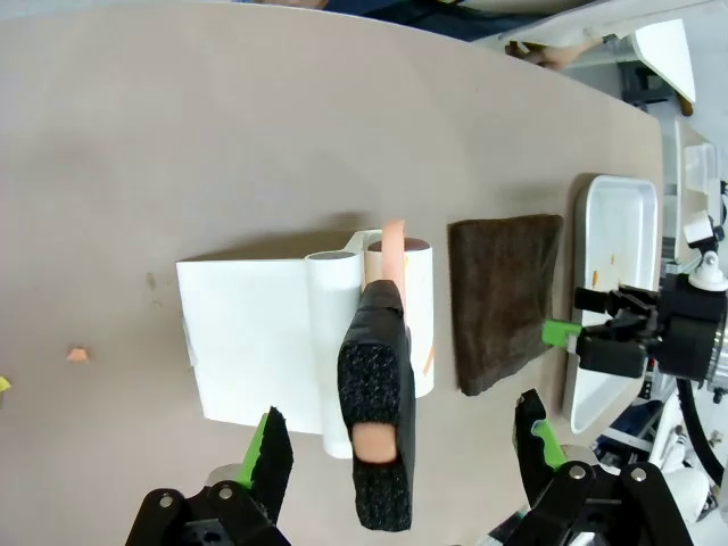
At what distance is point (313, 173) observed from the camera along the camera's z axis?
266 mm

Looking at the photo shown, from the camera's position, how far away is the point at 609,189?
0.509 m

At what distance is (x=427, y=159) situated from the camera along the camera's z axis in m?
0.319

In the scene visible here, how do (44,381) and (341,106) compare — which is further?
(341,106)

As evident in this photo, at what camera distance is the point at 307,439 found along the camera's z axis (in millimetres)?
295

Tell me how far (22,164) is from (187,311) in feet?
0.437

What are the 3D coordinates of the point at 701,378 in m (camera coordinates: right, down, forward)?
(0.291, 0.085, 0.262)

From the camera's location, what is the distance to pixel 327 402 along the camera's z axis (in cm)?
20.3

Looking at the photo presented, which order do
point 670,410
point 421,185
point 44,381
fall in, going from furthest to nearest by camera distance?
point 670,410
point 421,185
point 44,381

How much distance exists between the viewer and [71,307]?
19.2 cm

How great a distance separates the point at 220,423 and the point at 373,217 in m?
0.181

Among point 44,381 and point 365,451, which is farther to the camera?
point 44,381

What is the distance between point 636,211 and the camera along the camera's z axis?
594mm

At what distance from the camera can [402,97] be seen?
297 millimetres

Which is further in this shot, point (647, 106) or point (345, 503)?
point (647, 106)

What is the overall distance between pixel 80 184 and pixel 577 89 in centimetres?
54.2

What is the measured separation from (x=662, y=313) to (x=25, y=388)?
18.50 inches

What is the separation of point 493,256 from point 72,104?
351 millimetres

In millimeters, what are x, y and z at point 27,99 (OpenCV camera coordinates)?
(-186, -99, 156)

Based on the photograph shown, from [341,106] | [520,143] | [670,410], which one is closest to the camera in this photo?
[341,106]

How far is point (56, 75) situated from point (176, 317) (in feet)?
0.536

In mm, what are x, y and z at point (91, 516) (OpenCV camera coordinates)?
(-188, 164, 205)

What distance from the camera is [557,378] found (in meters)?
0.504
